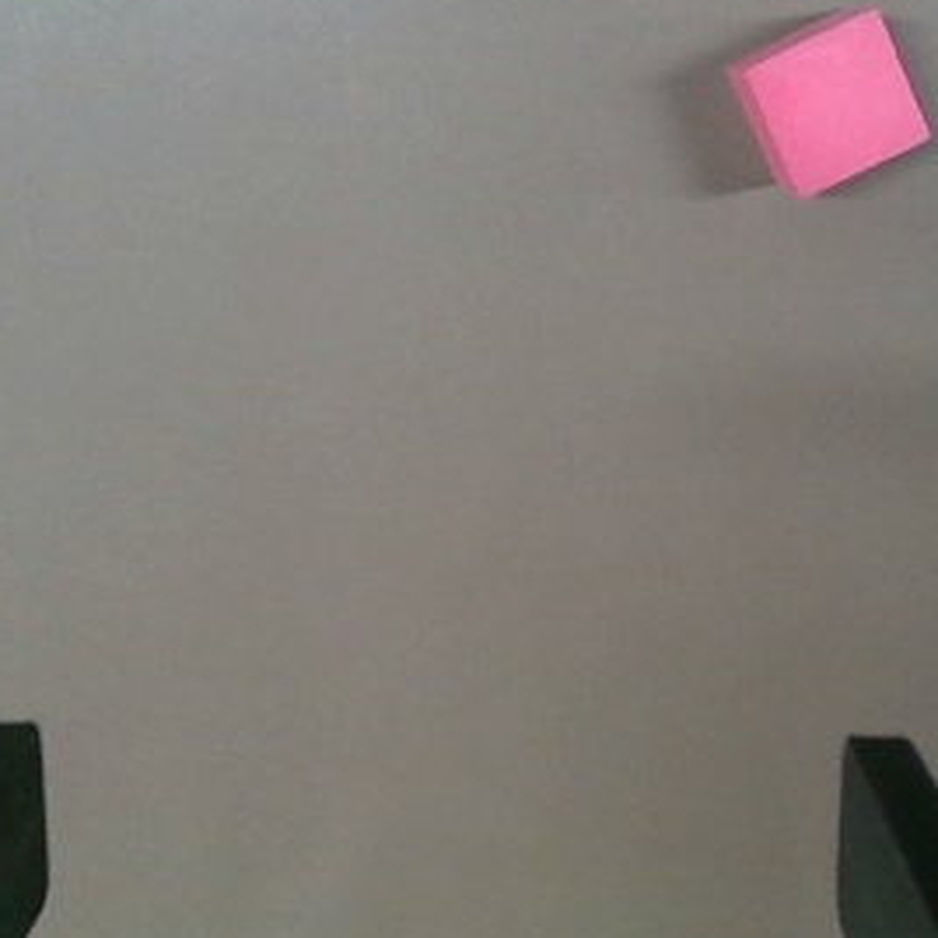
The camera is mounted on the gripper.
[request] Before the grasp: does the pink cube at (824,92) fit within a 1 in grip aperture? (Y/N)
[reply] N
